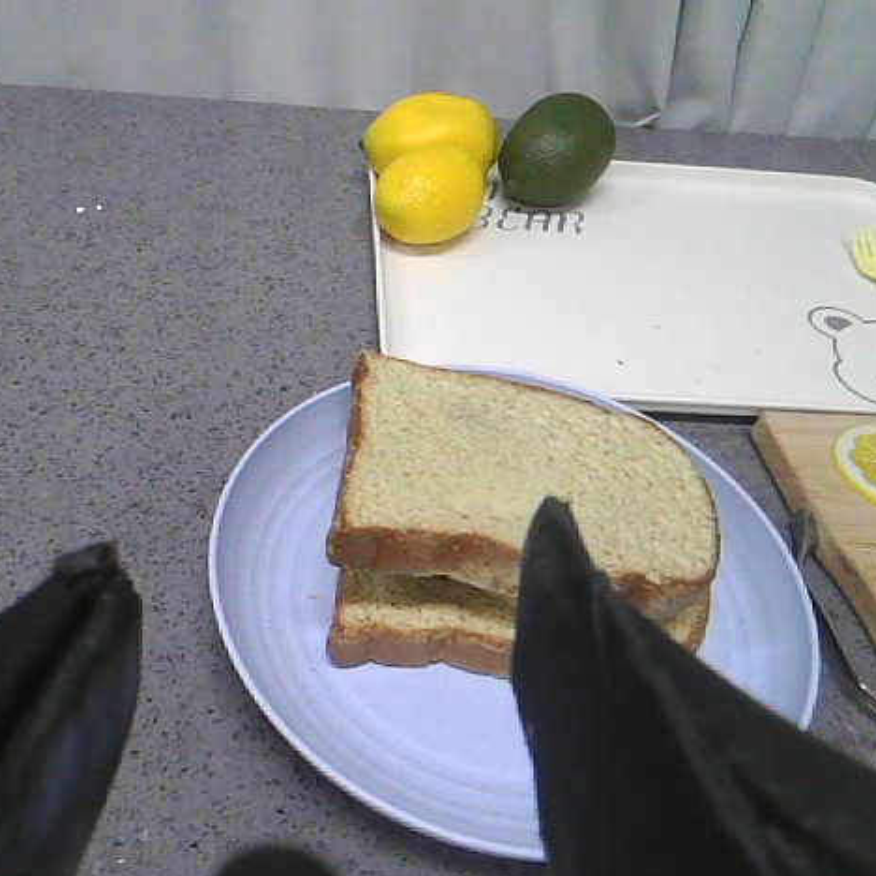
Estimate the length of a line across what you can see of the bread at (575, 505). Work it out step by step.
Real span ≈ 14.1 cm
Opposite edges: (345, 458), (717, 535)
Span in the image = √((717 − 345)² + (535 − 458)²) = 380 px
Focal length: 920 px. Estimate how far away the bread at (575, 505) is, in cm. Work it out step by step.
Distance = focal length × real span / span in the image = 920 × 14.1 / 380 = 34.1 cm
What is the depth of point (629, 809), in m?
0.086
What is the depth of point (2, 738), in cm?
7.8
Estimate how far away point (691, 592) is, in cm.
31.9
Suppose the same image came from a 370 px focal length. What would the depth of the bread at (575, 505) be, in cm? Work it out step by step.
Distance = focal length × real span / span in the image = 370 × 14.1 / 380 = 13.7 cm
